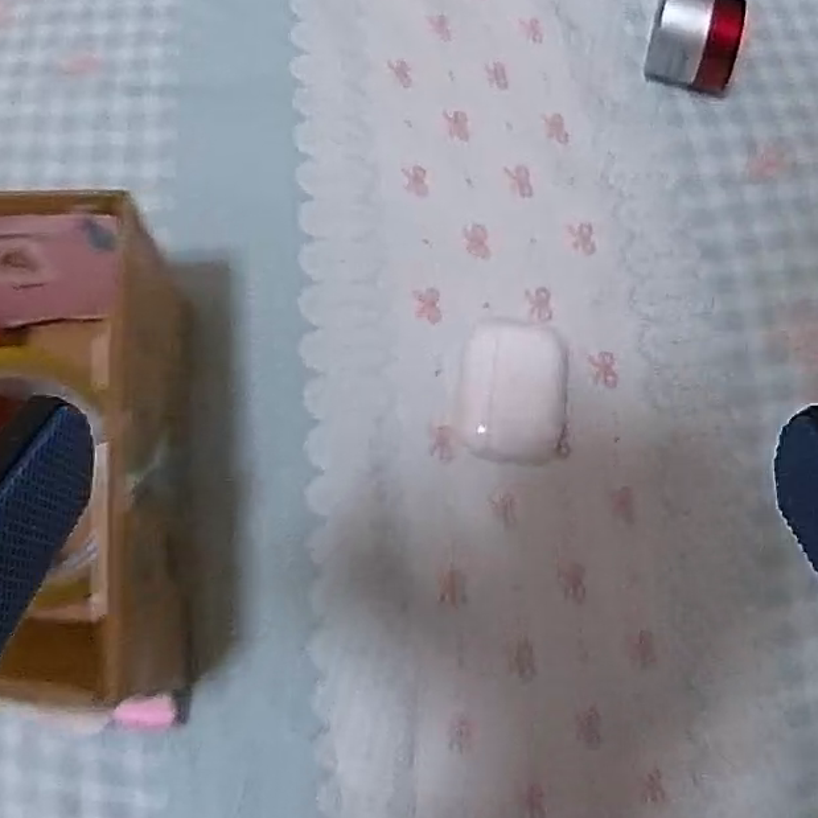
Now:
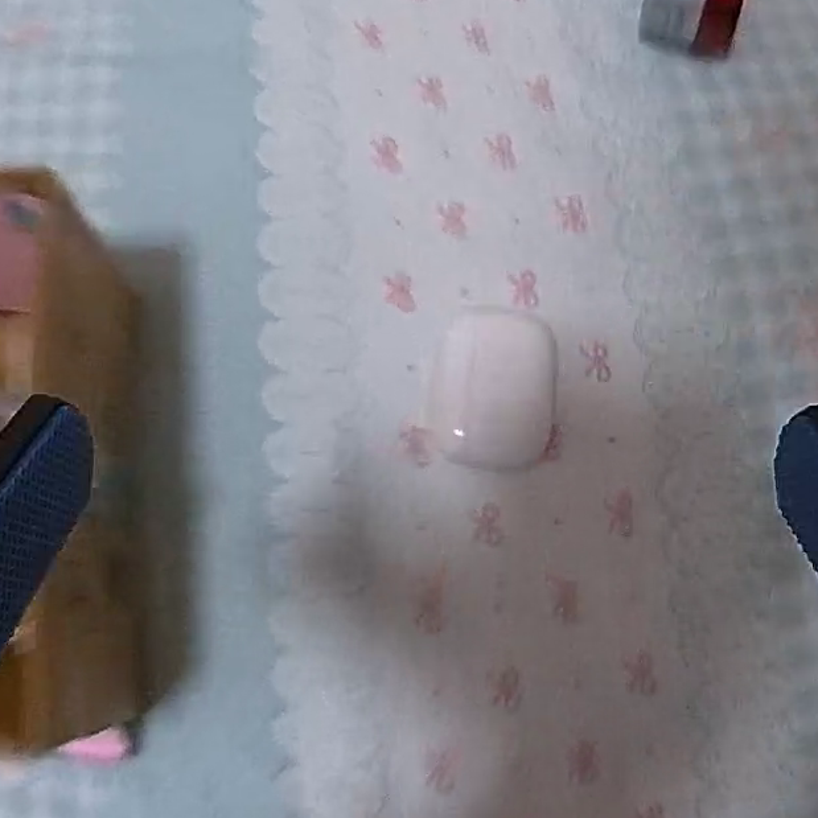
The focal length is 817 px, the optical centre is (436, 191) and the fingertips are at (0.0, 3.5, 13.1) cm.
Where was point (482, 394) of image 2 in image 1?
[501, 396]
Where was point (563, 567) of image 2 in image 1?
[573, 551]
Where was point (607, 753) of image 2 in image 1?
[611, 720]
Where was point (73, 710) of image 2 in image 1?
[141, 668]
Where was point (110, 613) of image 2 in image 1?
[166, 589]
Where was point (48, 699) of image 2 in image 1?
[123, 655]
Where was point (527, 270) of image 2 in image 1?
[542, 286]
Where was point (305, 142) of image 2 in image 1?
[342, 169]
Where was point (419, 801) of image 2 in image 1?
[442, 762]
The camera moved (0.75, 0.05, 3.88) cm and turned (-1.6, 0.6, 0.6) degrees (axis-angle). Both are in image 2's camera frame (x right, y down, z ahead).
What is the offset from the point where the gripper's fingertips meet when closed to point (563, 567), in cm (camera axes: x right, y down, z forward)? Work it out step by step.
In image 1: (573, 551)
Lens distortion: noticeable, but triangulation still works here
With the camera's turn undone = (573, 551) rotated by (1.6, -0.6, -0.6) degrees = (566, 522)
Parallax in y = 522 - 567 = -45 px
Pixels from centre = 522 - 191 = 331 px
Depth = (focal length × move down - pixels from centre × move ahead) / parallax = (817 × 0.05 - 331 × 3.88) / (-45) = (40.85 - 1284.28) / (-45) = -1243.43 / (-45) = 27.6 cm
Right of the camera ≈ 4.7 cm
Down from the camera ≈ 13.9 cm
Offset = (right, down, depth) - fingertips = (4.7, 13.9, 27.6) - (0.0, 3.5, 13.1) = (4.7, 10.4, 14.5) cm
Between the fingers? no
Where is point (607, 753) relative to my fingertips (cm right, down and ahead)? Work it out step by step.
In image 1: (611, 720)
Lens distortion: too large to triangulate
Depth ≈ 24.0 cm
Right of the camera ≈ 6.2 cm
Down from the camera ≈ 20.4 cm
Offset = (right, down, depth) - fingertips = (6.2, 20.4, 24.0) - (0.0, 3.5, 13.1) = (6.2, 16.9, 10.9) cm
Between the fingers? no
